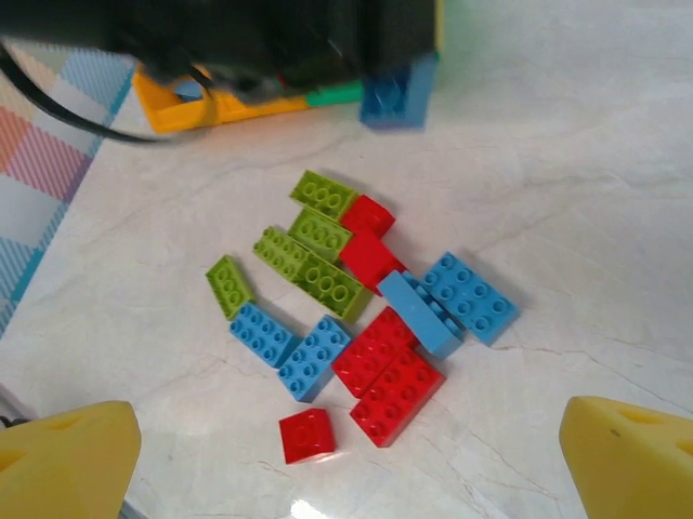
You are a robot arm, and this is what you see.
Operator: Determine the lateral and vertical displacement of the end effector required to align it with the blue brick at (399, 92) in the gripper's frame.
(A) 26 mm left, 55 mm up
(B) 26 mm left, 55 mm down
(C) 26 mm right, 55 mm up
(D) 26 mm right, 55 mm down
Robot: (C) 26 mm right, 55 mm up
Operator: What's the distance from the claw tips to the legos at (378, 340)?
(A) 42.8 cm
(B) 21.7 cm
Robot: (B) 21.7 cm
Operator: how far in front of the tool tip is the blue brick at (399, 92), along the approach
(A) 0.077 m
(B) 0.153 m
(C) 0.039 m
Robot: (B) 0.153 m
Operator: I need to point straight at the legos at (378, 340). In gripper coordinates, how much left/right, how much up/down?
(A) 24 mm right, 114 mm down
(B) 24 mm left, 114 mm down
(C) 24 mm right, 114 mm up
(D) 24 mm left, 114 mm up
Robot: (A) 24 mm right, 114 mm down
